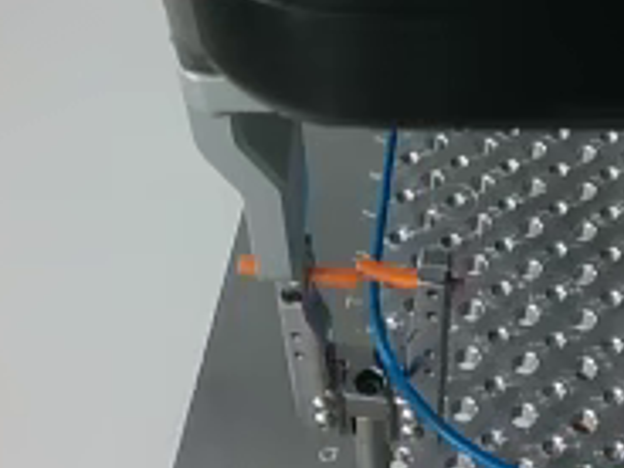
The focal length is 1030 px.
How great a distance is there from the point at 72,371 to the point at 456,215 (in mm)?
150

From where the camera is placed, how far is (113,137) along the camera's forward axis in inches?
17.27

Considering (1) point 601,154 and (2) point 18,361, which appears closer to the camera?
(2) point 18,361

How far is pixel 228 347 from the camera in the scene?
367 millimetres

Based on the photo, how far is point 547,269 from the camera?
375 millimetres

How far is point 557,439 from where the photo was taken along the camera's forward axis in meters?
0.335

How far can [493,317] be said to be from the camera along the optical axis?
364 mm

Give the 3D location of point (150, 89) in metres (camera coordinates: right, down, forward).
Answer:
(-0.070, -0.063, 0.457)

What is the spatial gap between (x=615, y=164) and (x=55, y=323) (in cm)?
22.2

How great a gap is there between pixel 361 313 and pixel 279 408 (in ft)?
0.145

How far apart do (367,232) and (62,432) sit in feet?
0.422

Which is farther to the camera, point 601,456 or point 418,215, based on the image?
point 418,215

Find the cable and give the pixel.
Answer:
(452, 435)

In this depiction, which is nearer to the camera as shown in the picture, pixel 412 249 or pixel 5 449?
pixel 5 449

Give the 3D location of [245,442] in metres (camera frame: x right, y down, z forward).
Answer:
(-0.021, 0.068, 0.344)

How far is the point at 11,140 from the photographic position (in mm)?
440

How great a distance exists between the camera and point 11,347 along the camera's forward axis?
37.7 centimetres

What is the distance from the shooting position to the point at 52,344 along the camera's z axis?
0.376 metres

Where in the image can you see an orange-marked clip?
(364, 273)
